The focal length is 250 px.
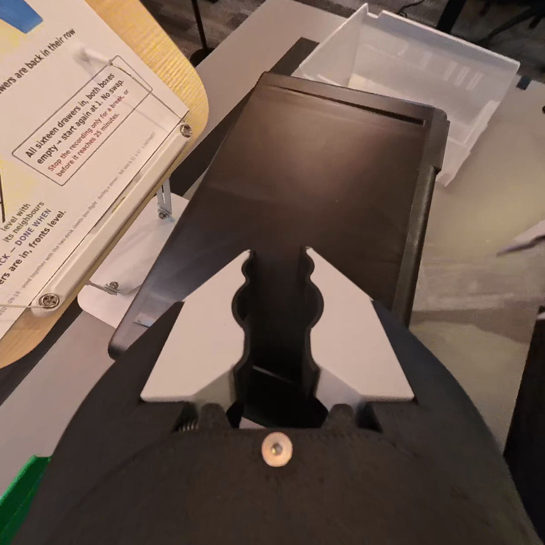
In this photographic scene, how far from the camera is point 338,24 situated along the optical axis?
0.600 meters

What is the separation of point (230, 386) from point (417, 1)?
2870 millimetres

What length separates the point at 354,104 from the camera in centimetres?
20.0

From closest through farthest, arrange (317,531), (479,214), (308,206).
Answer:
(317,531) < (308,206) < (479,214)

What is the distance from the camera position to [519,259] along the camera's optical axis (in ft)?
0.813

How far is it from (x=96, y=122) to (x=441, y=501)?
0.990 ft

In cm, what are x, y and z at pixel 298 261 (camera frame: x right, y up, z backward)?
(1.7, 0.7, -15.5)

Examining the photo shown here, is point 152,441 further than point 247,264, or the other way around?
point 247,264

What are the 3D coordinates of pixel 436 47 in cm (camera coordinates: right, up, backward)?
(28.5, 38.9, -42.9)

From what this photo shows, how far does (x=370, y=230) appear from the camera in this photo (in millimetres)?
161

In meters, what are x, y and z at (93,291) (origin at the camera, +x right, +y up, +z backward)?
(-0.265, -0.029, -0.374)

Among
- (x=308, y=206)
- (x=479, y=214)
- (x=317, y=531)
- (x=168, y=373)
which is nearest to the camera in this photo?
(x=317, y=531)

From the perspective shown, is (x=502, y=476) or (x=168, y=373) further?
(x=168, y=373)

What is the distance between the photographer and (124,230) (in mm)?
237

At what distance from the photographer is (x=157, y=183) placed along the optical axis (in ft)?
0.777

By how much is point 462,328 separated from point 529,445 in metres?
0.151

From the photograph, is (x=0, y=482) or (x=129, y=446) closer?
(x=129, y=446)

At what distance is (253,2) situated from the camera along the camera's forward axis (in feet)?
6.014

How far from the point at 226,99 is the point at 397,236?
1.700 feet

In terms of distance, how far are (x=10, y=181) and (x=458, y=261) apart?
523 millimetres

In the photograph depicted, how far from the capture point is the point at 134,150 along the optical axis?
0.769ft

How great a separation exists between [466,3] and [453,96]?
2375mm

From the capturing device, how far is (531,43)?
64.60 inches
